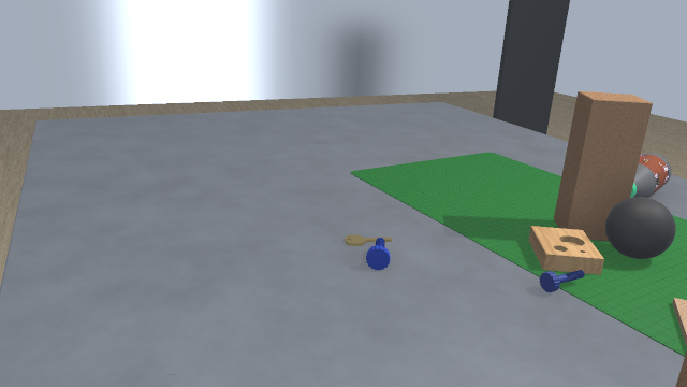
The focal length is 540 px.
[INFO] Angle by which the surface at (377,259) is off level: 90°
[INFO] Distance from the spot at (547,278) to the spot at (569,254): 59 mm
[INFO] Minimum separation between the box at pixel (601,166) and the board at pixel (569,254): 16 mm
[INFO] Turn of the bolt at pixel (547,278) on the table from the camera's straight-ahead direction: 63°
